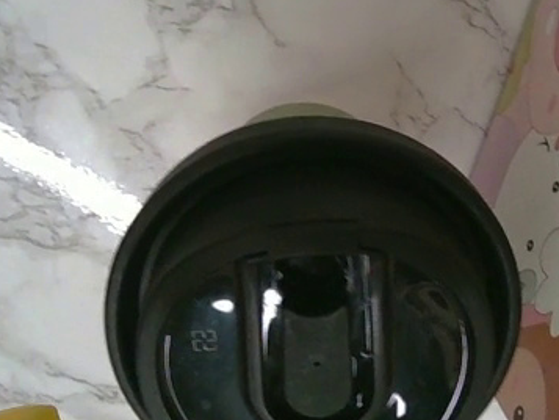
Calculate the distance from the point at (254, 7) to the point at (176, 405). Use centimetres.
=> It's about 14.3 cm.
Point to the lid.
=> (313, 309)
